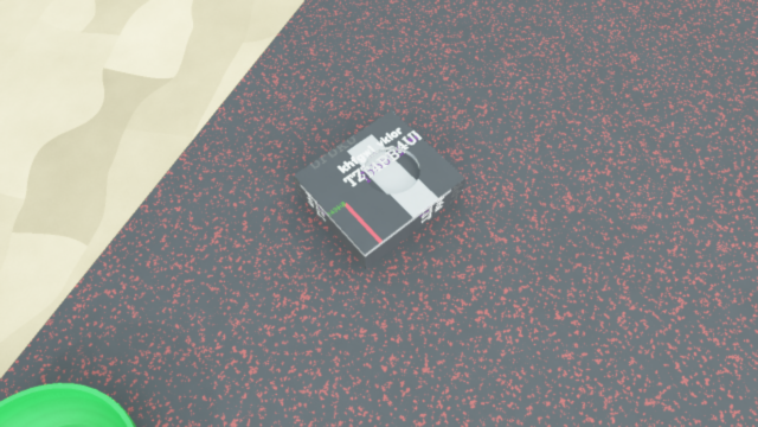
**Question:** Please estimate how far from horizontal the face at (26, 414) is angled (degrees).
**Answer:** 55

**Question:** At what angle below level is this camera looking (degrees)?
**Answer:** 61

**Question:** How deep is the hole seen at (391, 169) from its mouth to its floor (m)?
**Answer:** 0.003

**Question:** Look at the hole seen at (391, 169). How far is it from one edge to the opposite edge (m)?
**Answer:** 0.031

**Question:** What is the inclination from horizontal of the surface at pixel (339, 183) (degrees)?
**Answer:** 0

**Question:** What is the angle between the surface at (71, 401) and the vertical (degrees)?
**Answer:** 34

